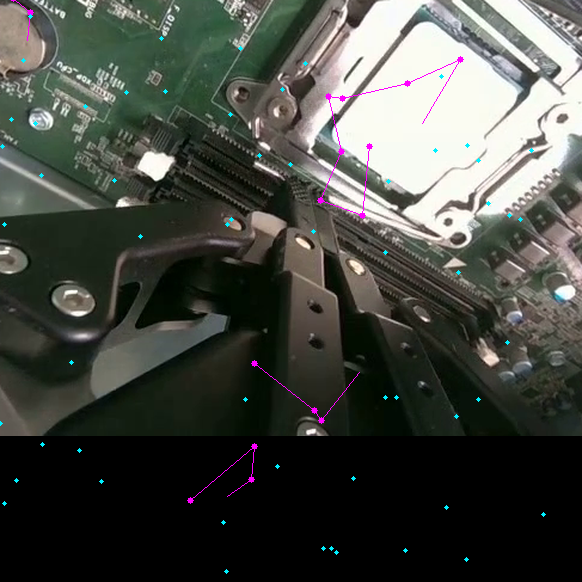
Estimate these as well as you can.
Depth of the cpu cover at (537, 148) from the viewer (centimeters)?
15.2 centimetres

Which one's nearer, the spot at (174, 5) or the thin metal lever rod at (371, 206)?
the spot at (174, 5)

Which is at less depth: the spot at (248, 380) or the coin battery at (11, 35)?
the spot at (248, 380)

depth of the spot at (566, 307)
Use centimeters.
19.6 centimetres

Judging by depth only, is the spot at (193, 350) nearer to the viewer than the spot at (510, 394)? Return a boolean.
true

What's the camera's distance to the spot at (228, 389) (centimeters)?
7.2 centimetres

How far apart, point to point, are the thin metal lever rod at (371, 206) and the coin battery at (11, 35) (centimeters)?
12.6 centimetres

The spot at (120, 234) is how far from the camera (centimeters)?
8.6 centimetres

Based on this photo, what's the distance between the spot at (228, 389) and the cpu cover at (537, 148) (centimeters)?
12.7 centimetres

